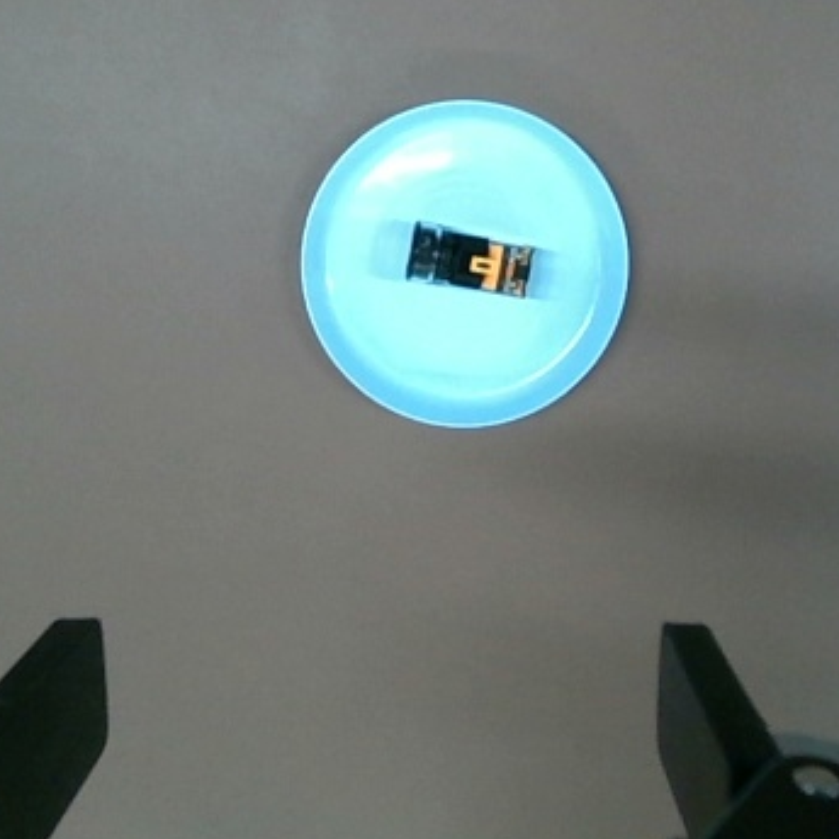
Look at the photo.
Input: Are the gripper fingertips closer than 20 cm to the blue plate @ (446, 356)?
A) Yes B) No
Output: B
